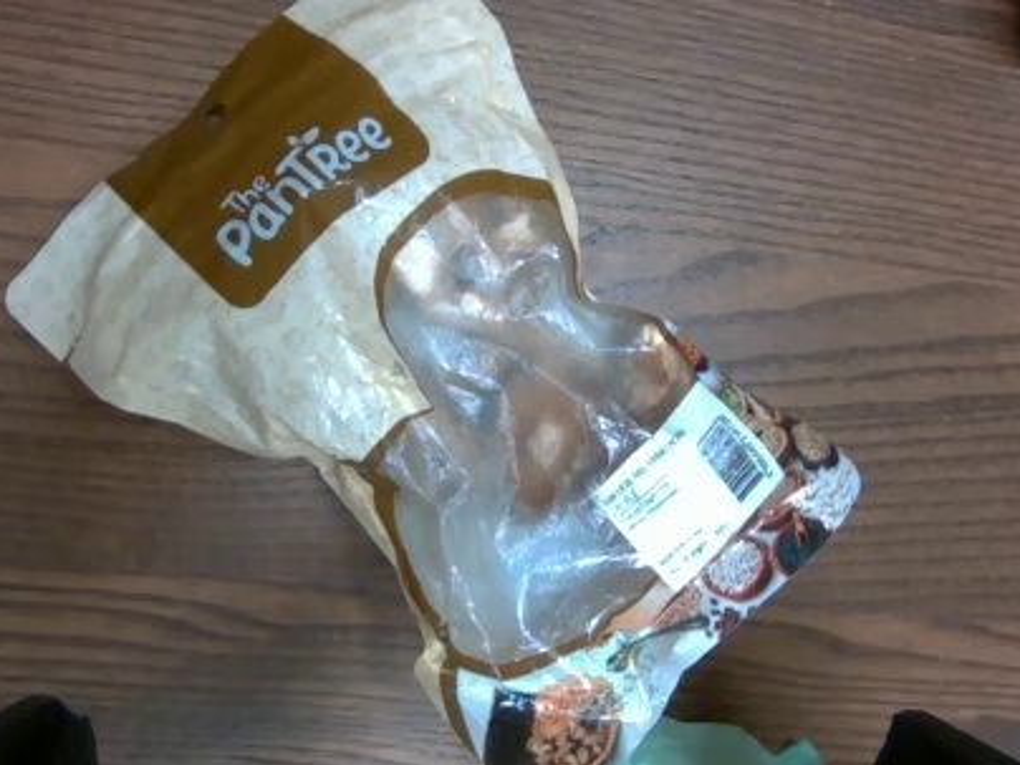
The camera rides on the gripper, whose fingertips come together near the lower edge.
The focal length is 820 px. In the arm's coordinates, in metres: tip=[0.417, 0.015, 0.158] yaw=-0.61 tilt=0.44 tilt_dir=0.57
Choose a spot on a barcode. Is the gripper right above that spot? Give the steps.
Barcode: at (735, 455)
Where the gripper would land: (388, 555)
Gap right in the picture ≈ 0.098 m
Gap up in the picture ≈ 0.028 m
Picture right, in the arm's axes = (cos(yaw), sin(yaw)) = (cos(-0.61), sin(-0.61)) = (0.820, -0.573)
Picture up, in the arm's axes = (-sin(yaw), cos(yaw)) = (0.573, 0.820)
Move = gap right · picture right + gap up · picture up = 0.098 · (0.820, -0.573) + 0.028 · (0.573, 0.820) = (0.096, -0.033) m
New position = tip + move = (0.417, 0.015) + (0.096, -0.033) = (0.513, -0.018) m
Length of the move = √(0.096² + (-0.033)²) = 0.102 m
Lined up (within 0.02 m)? 0.102 ≥ 0.02, so no
